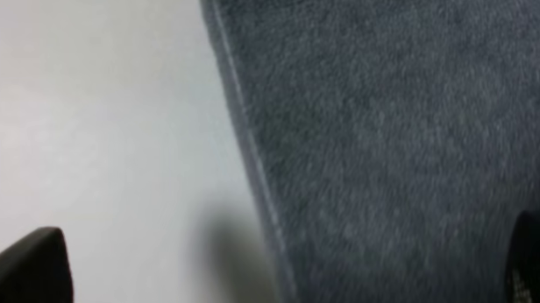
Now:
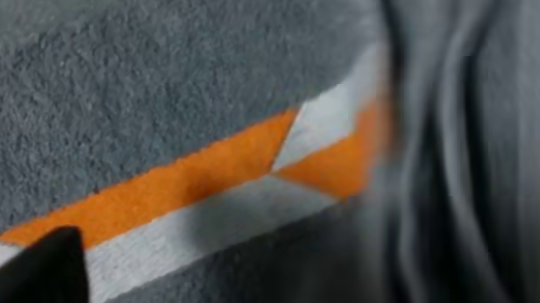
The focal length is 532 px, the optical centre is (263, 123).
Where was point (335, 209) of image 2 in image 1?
out of view
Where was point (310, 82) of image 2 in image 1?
out of view
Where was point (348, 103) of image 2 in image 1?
out of view
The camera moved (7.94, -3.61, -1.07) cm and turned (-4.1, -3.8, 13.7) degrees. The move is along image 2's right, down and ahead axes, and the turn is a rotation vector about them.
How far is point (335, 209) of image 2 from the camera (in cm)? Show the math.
In image 1: out of view, so can't triangulate
Depth ≈ 15.4 cm
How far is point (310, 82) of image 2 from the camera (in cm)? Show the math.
In image 1: out of view, so can't triangulate
Depth ≈ 15.6 cm
